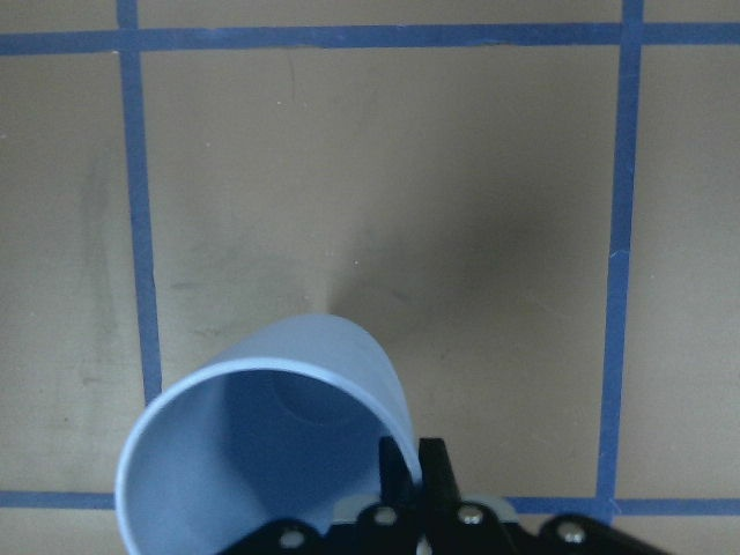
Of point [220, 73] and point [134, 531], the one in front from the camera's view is point [134, 531].
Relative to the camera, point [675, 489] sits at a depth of 28.1 cm.
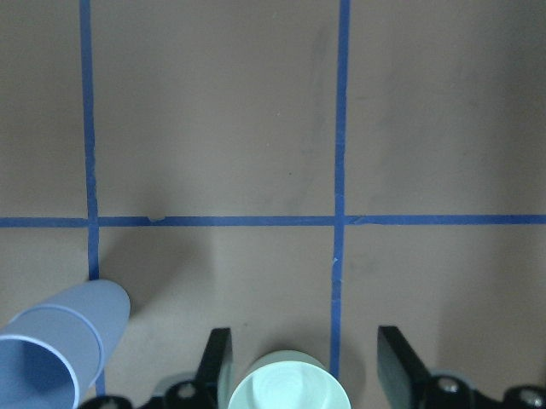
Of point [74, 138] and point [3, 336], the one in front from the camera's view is point [3, 336].
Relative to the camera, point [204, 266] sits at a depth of 40.0 cm.
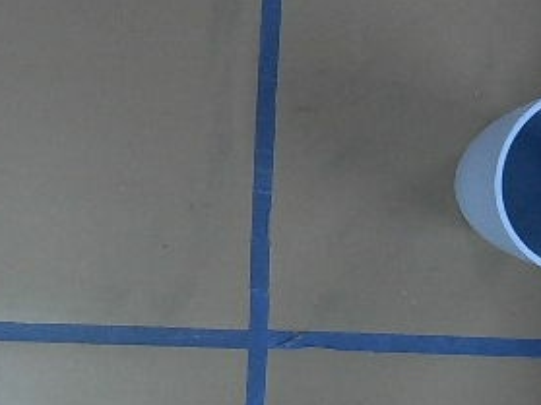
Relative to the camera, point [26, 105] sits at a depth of 45.3 cm.
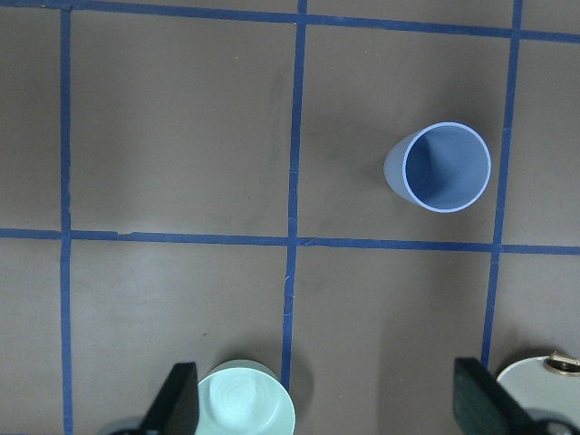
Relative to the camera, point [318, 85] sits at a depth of 45.1 cm.
